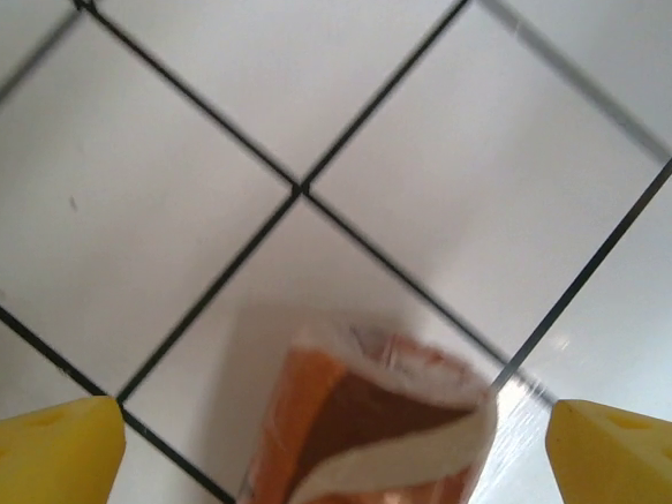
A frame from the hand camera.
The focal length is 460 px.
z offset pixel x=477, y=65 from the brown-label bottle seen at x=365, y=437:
7.0 cm.
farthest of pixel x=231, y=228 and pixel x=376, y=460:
Pixel x=231, y=228.
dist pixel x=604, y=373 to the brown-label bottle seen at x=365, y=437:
11.7 cm.
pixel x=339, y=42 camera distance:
16.5 cm.
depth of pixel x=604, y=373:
16.9 cm.
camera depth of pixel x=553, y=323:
16.8 cm.
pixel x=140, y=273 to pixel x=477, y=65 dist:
14.3 cm.
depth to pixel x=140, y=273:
15.7 cm.
